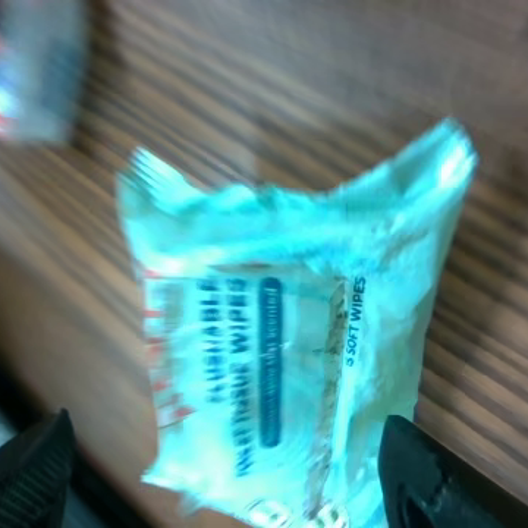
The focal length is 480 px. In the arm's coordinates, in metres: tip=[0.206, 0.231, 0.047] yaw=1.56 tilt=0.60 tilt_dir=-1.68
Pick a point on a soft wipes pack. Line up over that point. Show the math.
Soft wipes pack: pixel (273, 338)
Where the gripper would land: (275, 385)
Error right in the image ≈ 0.000 m
Error up in the image ≈ 0.013 m
Image right, in the arm's axes = (cos(yaw), sin(yaw)) = (cos(1.56), sin(1.56)) = (0.011, 1.000)
Image up, in the arm's axes = (-sin(yaw), cos(yaw)) = (-1.000, 0.011)
Move = error right · image right + error up · image up = 0.000 · (0.011, 1.000) + 0.013 · (-1.000, 0.011) = (-0.013, 0.000) m
New position = tip + move = (0.206, 0.231) + (-0.013, 0.000) = (0.193, 0.231) m
Length of the move = √((-0.013)² + 0.000²) = 0.013 m
Lined up before moving (within 0.02 m)? 0.013 < 0.02, so yes
